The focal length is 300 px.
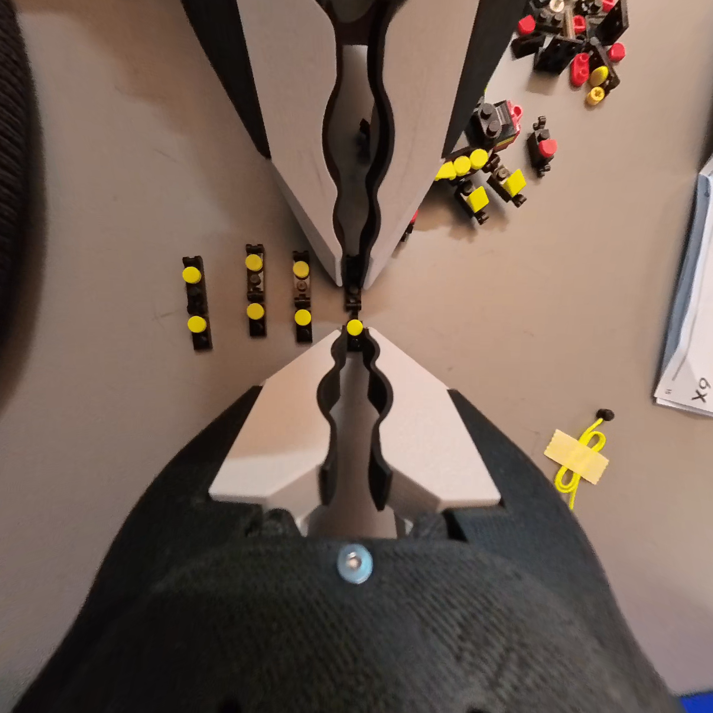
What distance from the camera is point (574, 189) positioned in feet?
0.549

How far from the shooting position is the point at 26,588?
5.61 inches

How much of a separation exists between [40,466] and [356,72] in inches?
10.07

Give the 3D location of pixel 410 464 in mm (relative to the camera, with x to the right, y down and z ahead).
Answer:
(13, 26, 71)

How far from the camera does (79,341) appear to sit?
147mm

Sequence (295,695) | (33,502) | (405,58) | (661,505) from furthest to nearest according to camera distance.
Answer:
(661,505)
(33,502)
(405,58)
(295,695)

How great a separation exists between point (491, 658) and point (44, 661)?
0.222 metres

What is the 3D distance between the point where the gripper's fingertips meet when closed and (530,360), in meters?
0.097

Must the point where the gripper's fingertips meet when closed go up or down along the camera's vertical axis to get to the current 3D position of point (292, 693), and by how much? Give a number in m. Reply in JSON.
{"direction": "down", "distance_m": 0.057}

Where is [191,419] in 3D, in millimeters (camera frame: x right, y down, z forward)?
(-83, 31, 150)

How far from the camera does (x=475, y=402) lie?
16.1 cm

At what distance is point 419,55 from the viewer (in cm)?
8.7

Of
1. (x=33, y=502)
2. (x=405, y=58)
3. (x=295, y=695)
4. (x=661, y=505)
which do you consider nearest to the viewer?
(x=295, y=695)

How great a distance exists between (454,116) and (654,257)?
0.512 ft

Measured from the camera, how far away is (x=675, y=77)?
0.172m

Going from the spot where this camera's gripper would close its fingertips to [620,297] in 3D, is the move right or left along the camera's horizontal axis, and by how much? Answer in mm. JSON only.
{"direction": "right", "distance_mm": 148}

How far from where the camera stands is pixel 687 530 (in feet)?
0.547

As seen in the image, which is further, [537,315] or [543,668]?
[537,315]

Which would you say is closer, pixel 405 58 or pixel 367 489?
pixel 405 58

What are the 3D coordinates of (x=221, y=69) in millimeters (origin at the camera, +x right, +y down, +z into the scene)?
(-38, -81, 85)

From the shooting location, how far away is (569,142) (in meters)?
0.168

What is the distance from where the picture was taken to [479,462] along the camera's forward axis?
71 millimetres

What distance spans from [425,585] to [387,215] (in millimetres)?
118

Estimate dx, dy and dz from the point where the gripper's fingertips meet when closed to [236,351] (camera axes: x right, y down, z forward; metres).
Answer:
(-0.061, 0.012, 0.000)

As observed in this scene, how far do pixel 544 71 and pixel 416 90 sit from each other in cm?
13.8

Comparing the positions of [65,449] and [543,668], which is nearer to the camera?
[543,668]

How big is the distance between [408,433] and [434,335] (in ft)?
0.301
